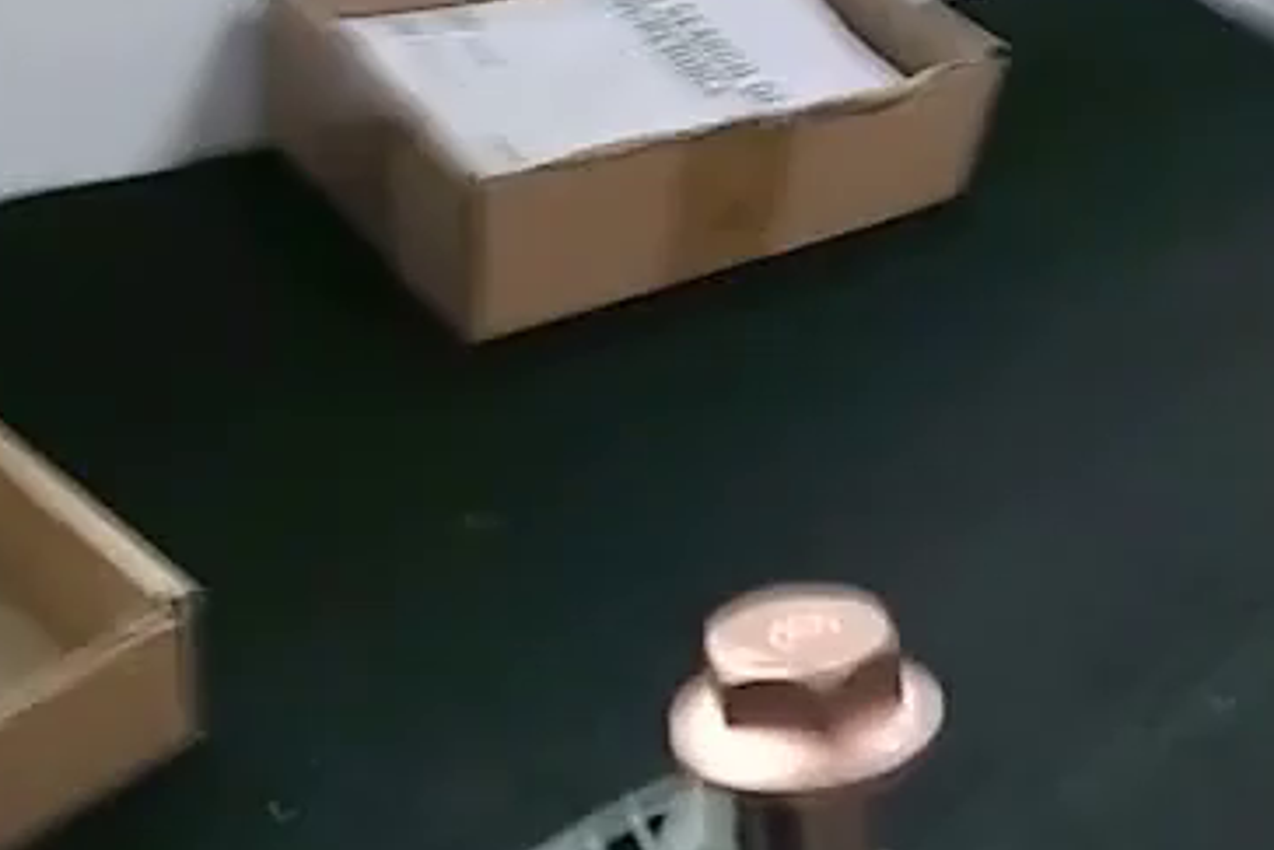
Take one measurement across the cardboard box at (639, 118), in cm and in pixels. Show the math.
Real span ≈ 21.1 cm
Edges: (307, 171), (1002, 62)
Span in pixels = sqrt((1002 - 307)^2 + (171 - 62)^2) = 703 px
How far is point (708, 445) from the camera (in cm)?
41.3
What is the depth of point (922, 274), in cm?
48.3
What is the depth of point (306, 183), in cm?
46.2
